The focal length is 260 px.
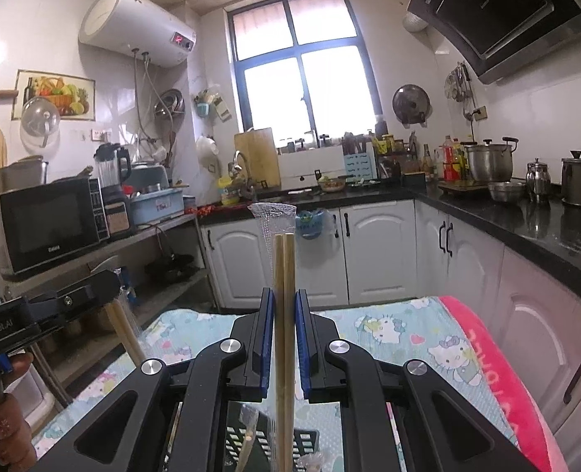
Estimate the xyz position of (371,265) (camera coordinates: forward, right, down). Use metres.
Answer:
(1.367, 0.450, 0.166)

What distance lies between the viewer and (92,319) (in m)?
0.779

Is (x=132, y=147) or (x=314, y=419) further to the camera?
(x=132, y=147)

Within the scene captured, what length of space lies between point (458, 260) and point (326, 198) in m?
0.797

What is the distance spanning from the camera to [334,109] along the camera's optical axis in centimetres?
180.6

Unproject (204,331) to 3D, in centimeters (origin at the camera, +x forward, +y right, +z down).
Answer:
(57.0, -20.9, 23.5)

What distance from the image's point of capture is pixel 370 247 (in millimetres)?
1337

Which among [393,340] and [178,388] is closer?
[178,388]

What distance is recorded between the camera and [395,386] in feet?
0.208

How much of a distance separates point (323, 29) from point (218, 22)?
0.962 metres

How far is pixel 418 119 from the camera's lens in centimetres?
154.9

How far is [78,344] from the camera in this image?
0.693 m

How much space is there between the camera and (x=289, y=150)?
74.59 inches

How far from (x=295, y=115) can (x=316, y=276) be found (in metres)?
1.282

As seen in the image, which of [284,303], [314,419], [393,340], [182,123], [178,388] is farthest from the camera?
[182,123]

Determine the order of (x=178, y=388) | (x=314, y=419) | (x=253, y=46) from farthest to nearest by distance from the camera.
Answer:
(x=253, y=46)
(x=314, y=419)
(x=178, y=388)

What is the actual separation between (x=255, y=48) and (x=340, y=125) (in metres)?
1.079

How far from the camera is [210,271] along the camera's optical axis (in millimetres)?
1548

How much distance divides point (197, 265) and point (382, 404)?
1612mm

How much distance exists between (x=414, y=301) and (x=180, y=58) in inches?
80.76

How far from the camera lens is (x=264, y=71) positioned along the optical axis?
72.84 inches

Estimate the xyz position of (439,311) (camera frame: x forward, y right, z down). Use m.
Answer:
(0.473, 0.328, 0.165)

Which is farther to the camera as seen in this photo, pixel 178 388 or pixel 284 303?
pixel 284 303
